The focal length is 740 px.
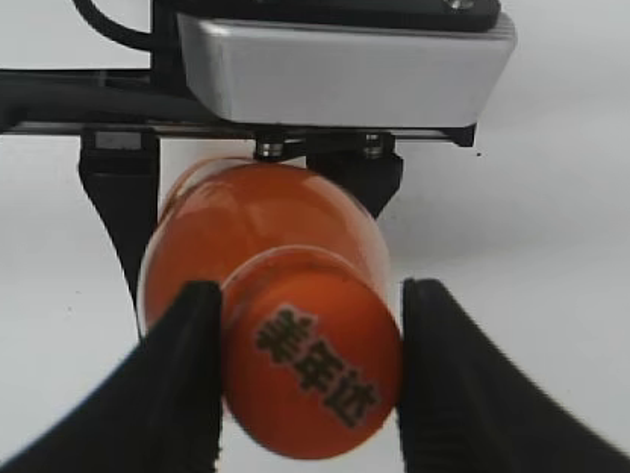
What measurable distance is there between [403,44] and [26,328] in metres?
0.257

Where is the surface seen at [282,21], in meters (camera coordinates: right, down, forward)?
(-0.007, -0.043, 0.148)

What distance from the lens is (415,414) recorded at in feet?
0.345

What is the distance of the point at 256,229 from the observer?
0.503 feet

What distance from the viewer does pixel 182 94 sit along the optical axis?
217mm

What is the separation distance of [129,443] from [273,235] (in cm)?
7.7

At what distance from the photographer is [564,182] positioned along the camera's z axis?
1.224 ft

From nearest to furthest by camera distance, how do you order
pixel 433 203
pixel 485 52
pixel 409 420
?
pixel 409 420 < pixel 485 52 < pixel 433 203

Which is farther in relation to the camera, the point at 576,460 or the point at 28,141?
the point at 28,141

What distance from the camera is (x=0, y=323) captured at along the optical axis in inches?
13.54

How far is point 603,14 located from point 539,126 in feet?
0.208

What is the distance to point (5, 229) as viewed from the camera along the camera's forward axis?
1.108 feet

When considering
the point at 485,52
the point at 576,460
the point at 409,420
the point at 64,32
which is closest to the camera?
the point at 576,460

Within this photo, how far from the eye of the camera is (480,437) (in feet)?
0.255

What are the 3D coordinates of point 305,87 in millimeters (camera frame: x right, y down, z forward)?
(-2, -31, 155)

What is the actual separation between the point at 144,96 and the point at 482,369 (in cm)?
15.8

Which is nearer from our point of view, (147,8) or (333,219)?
(333,219)

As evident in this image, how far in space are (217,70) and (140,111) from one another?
0.079 meters

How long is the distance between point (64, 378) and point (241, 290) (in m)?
0.259

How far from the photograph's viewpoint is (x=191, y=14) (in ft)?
0.483

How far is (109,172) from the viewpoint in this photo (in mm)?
227

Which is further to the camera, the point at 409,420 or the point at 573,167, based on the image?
the point at 573,167

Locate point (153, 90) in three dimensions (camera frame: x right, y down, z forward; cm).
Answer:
(-4.8, -4.4, 22.0)
